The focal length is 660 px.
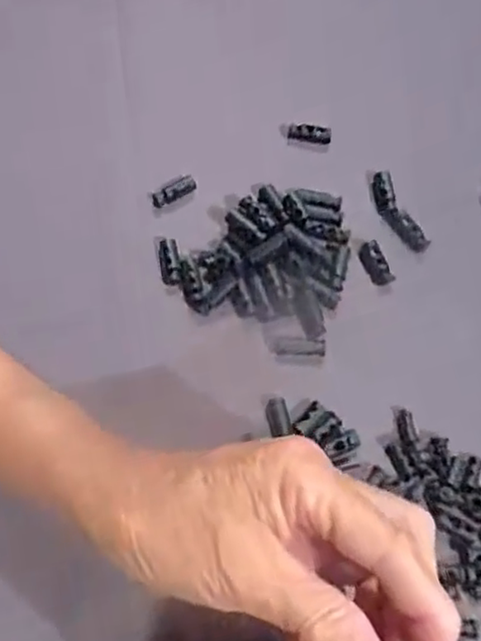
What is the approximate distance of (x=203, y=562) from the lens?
0.723 feet

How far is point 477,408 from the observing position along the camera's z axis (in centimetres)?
69.2

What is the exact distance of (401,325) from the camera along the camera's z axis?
0.67 meters

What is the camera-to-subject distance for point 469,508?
0.32 m

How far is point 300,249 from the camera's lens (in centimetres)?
34.9

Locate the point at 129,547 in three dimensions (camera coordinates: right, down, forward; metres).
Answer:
(-0.040, 0.079, 0.225)

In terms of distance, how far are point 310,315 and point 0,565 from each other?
19.3cm

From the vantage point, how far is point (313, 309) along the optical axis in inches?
13.70

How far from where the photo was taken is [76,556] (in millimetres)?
282

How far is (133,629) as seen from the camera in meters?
0.28

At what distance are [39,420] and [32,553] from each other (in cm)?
7.5

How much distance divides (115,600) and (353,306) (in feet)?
1.41

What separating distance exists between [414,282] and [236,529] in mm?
470

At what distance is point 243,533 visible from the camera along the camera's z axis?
0.22 m

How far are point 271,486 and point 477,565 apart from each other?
13.6cm

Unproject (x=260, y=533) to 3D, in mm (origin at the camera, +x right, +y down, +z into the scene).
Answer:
(6, 72, 224)

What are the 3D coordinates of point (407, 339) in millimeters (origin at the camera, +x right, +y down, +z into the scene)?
(161, 18, 676)

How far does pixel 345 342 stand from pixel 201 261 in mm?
352
